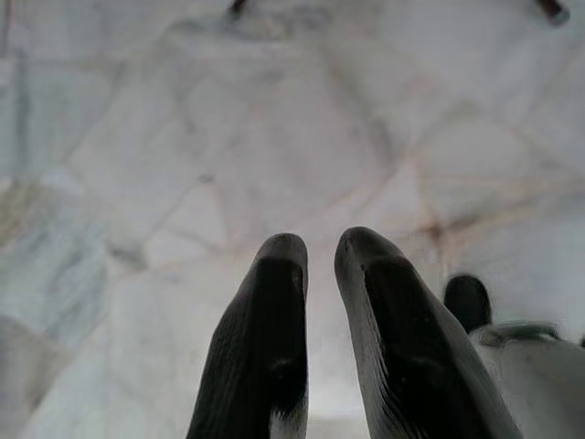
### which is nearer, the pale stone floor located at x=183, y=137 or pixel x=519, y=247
pixel x=519, y=247

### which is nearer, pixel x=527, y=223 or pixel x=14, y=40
pixel x=527, y=223

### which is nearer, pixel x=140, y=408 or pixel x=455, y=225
pixel x=455, y=225

